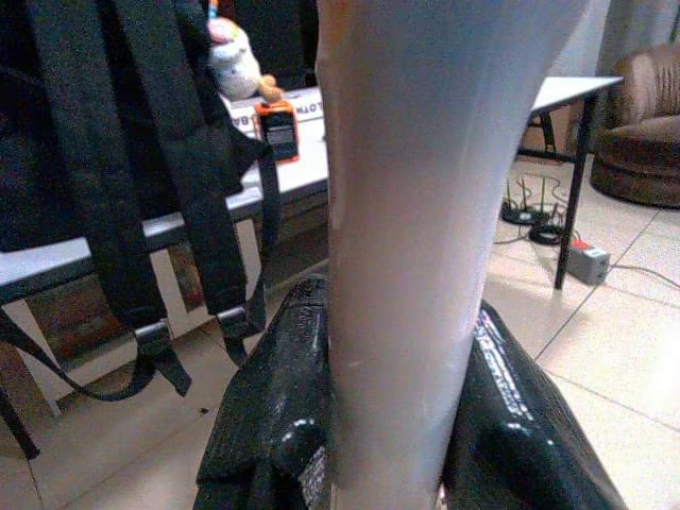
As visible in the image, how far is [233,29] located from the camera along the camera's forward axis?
1.874ft

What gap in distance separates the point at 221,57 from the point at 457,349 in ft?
1.989

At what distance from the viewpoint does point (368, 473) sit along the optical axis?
69mm

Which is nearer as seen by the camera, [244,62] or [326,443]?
[326,443]

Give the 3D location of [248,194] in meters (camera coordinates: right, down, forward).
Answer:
(-0.119, -0.075, 0.539)

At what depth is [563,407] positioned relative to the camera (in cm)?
5.8

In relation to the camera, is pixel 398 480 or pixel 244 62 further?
pixel 244 62

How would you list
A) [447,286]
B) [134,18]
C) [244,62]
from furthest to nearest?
[244,62] → [134,18] → [447,286]

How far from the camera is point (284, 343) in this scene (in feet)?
0.215

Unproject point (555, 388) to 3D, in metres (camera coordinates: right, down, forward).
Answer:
(0.030, 0.019, 0.061)

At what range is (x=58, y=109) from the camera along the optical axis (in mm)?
327

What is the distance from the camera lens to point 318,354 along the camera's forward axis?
0.064 meters

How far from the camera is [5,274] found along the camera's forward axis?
0.410m

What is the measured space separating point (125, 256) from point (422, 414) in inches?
15.45

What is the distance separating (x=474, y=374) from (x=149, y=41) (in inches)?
14.84

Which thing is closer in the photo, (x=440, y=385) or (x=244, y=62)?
(x=440, y=385)

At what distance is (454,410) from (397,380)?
0.011 metres

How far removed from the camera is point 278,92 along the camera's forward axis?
629 millimetres

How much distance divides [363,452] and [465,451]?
0.016 metres

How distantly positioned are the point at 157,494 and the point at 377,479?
37.97 inches

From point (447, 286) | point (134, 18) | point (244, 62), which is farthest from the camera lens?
point (244, 62)

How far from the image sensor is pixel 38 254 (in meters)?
0.429

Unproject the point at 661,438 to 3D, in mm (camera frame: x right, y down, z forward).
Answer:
(651, 374, 878)
